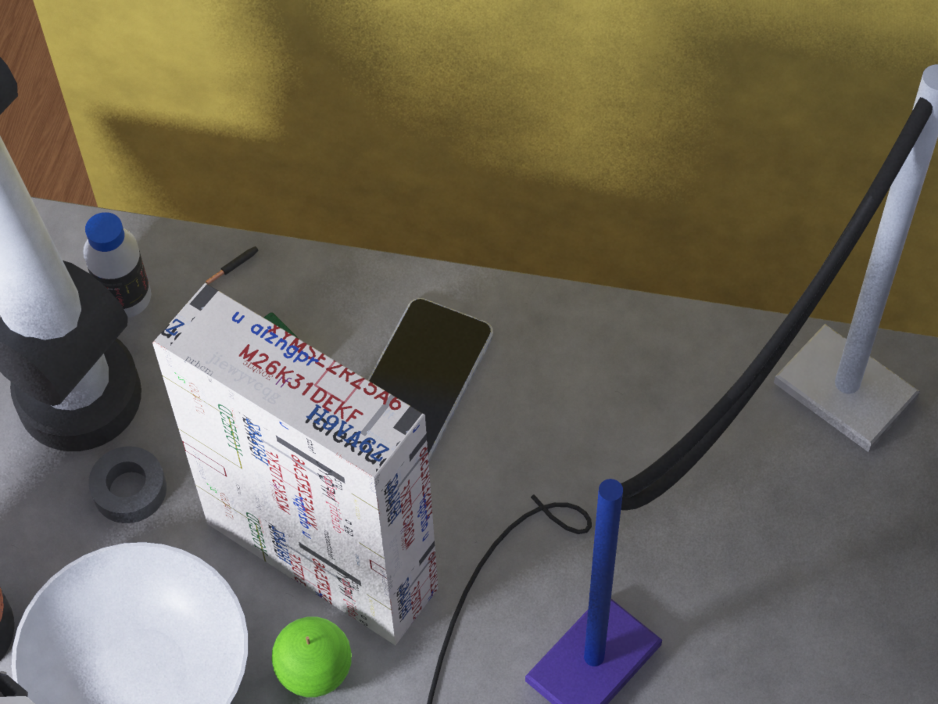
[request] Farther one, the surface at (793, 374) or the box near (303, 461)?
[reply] the surface at (793, 374)
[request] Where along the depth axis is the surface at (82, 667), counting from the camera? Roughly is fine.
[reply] ~1.5 m
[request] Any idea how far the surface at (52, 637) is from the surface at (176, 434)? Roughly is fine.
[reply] ~0.2 m
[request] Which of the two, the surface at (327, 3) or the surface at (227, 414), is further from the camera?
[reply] the surface at (327, 3)
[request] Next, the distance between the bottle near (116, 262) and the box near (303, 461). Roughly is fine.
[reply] ~0.4 m
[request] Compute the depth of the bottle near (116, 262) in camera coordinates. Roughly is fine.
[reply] ~1.6 m
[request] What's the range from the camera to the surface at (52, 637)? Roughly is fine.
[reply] ~1.5 m
